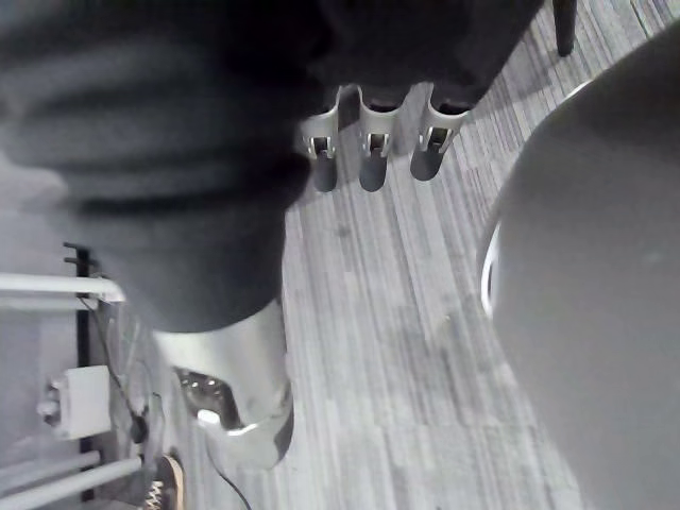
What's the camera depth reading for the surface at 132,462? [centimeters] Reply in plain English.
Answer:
The depth is 128.1 cm.
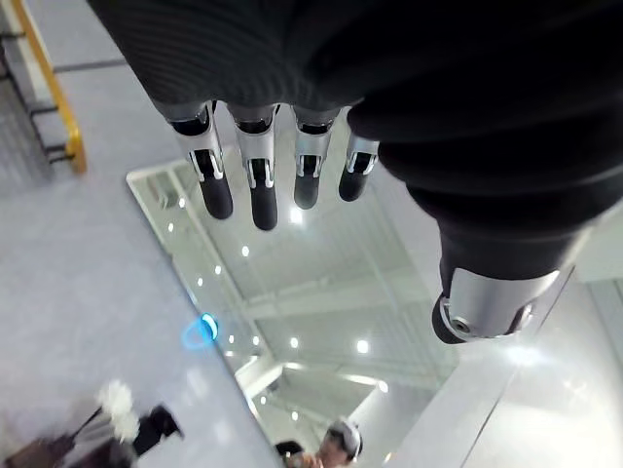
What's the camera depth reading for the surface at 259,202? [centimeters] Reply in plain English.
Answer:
The depth is 17.7 cm.
